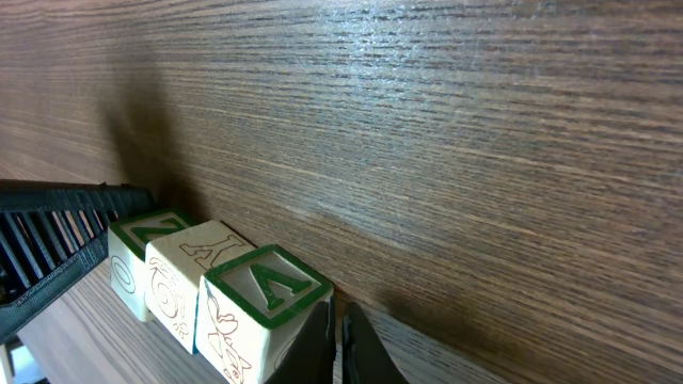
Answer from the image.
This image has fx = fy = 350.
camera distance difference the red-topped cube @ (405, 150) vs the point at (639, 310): not in the image
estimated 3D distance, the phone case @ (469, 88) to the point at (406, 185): no phone case visible
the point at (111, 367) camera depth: 26.8 cm
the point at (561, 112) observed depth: 6.7 cm
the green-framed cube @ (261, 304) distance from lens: 9.6 cm
